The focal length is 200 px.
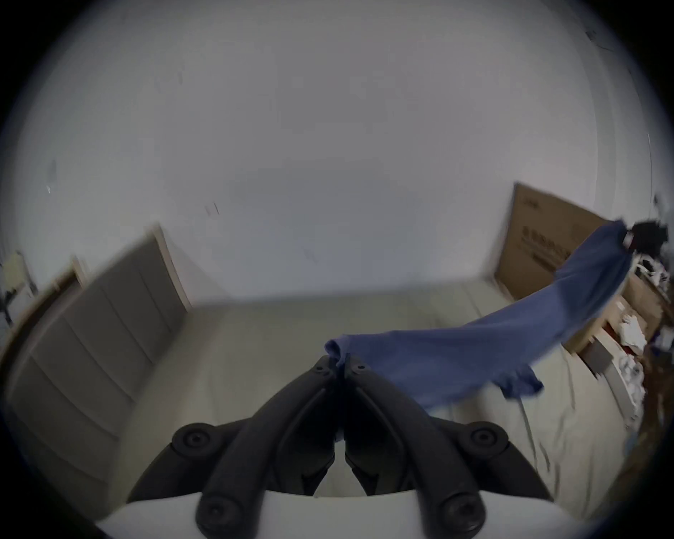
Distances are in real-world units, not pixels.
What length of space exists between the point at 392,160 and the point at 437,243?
0.368 metres

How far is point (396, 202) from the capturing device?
2.170ft

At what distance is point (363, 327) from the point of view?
623 mm

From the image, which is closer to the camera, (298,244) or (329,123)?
(329,123)

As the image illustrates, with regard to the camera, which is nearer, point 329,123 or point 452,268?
point 329,123

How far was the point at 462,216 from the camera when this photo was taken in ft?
2.296

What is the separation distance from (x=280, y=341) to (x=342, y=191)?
1.682 feet

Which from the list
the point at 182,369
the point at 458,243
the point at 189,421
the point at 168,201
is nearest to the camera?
the point at 189,421

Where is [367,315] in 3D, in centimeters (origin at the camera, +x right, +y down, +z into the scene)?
(10.3, 15.4, 67.1)

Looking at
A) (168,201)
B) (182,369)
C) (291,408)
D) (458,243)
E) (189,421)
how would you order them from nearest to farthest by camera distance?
(291,408) < (189,421) < (182,369) < (168,201) < (458,243)

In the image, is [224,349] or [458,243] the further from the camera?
[458,243]

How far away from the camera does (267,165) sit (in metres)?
0.570

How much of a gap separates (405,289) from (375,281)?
0.417 ft

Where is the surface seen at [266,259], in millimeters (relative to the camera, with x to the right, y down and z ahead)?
(-260, -37, 722)

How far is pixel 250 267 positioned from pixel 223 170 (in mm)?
366

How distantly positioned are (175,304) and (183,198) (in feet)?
1.370

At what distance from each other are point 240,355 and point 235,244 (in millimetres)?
387

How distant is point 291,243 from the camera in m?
0.703

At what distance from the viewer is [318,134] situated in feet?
1.768

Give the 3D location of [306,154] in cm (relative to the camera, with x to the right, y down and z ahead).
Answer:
(-9.5, -35.8, 56.6)

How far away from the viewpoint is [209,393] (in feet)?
1.321

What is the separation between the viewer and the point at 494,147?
0.558m

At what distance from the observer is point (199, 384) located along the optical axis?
16.65 inches
